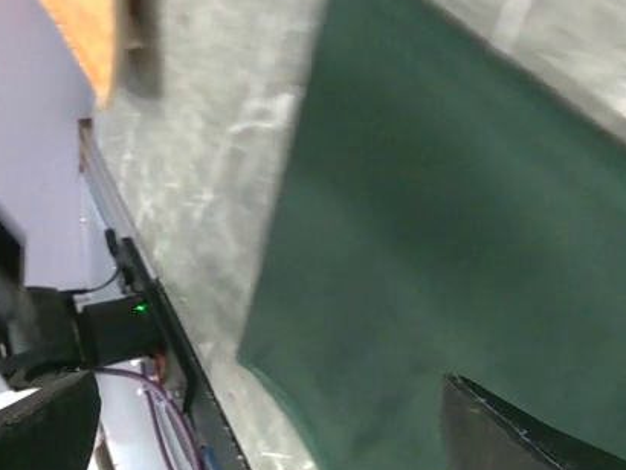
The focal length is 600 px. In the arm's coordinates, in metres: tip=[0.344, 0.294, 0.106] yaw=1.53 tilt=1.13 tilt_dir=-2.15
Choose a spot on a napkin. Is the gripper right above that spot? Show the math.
Napkin: at (504, 241)
Spot straight below the gripper: (539, 316)
Gap right in the picture ≈ -0.018 m
Gap up in the picture ≈ 0.020 m
Picture right, in the arm's axes = (cos(yaw), sin(yaw)) = (cos(1.53), sin(1.53)) = (0.041, 0.999)
Picture up, in the arm's axes = (-sin(yaw), cos(yaw)) = (-0.999, 0.041)
Move = gap right × picture right + gap up × picture up = -0.018 × (0.041, 0.999) + 0.020 × (-0.999, 0.041) = (-0.021, -0.017) m
Target = tip + move = (0.344, 0.294) + (-0.021, -0.017) = (0.323, 0.277) m
Distance to move = √((-0.021)² + (-0.017)²) = 0.027 m
Lined up (within 0.02 m)? 0.027 ≥ 0.02, so no
